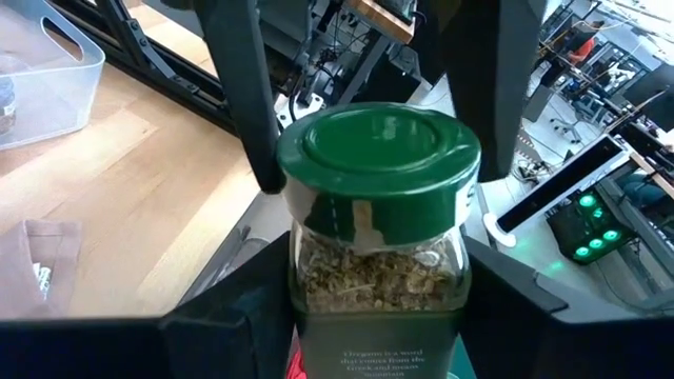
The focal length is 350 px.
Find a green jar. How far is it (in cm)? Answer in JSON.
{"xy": [380, 159], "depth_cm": 7.3}
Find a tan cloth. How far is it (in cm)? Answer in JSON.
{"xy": [43, 242], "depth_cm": 27.2}
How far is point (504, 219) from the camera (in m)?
3.007
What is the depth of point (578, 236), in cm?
319.7
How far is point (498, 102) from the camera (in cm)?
9.5
